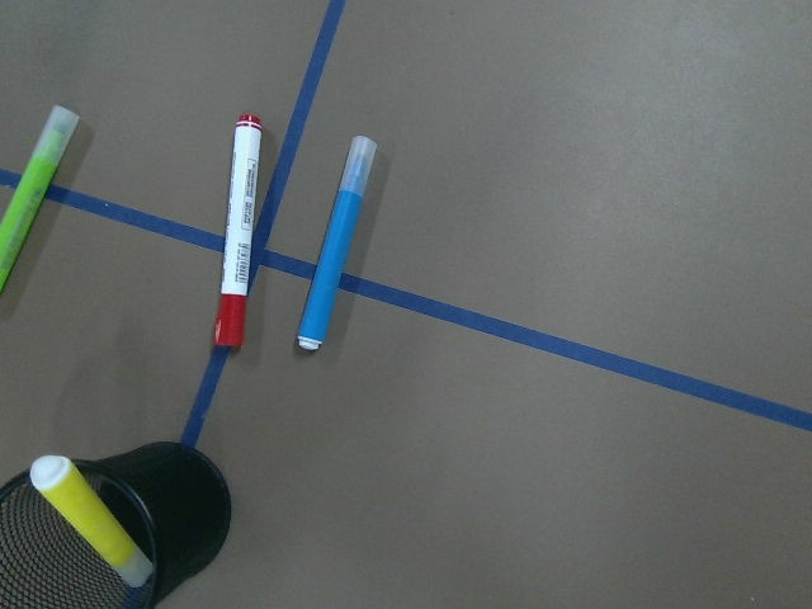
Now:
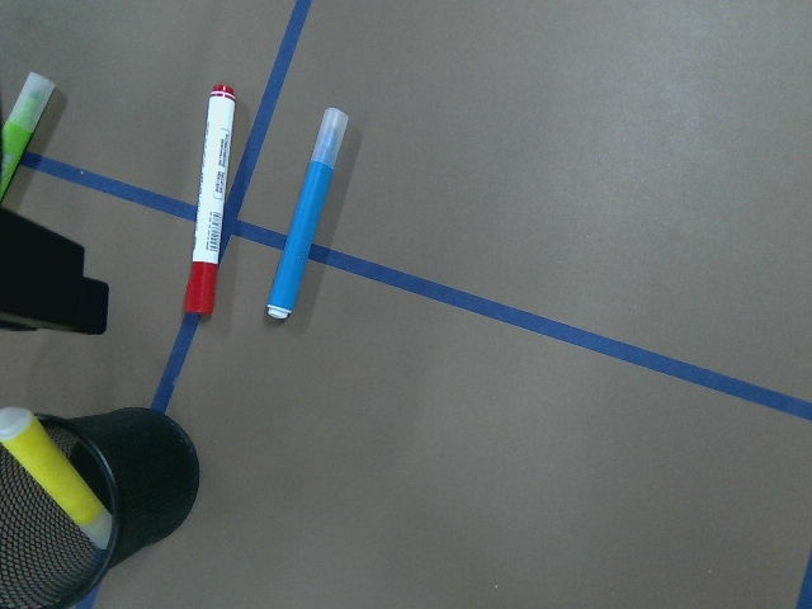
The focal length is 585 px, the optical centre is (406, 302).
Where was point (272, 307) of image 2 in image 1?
[302, 339]
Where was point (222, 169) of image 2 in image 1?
[250, 199]
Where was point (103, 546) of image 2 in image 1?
[135, 585]
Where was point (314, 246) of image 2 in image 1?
[344, 276]
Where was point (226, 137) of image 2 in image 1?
[253, 167]
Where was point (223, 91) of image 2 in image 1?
[249, 121]
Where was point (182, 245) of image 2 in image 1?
[210, 277]
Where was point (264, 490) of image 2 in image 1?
[298, 524]
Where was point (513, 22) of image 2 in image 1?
[538, 47]
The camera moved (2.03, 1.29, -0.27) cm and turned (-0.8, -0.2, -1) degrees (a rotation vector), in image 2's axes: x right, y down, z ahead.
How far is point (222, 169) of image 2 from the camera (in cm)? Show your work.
Match in image 1: (250, 199)
Lens distortion: small
Without the rotation = (250, 199) rotated by (0.8, 0.2, 1) degrees = (254, 188)
Disparity in x = 254 - 222 = 32 px
Pixels from centre = 254 - 406 = -152 px
Depth = (focal length × move right - pixels from centre × move ahead) / disparity = (585 × 2.03 - (-152) × (-0.27)) / 32 = (1187.55 - 41.04) / 32 = 1146.51 / 32 = 35.8 cm
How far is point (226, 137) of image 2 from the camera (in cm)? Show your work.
Match in image 1: (253, 167)
Lens distortion: small
Without the rotation = (253, 167) rotated by (0.8, 0.2, 1) degrees = (257, 156)
Disparity in x = 257 - 226 = 31 px
Pixels from centre = 257 - 406 = -149 px
Depth = (focal length × move right - pixels from centre × move ahead) / disparity = (585 × 2.03 - (-149) × (-0.27)) / 31 = (1187.55 - 40.23) / 31 = 1147.32 / 31 = 37.0 cm
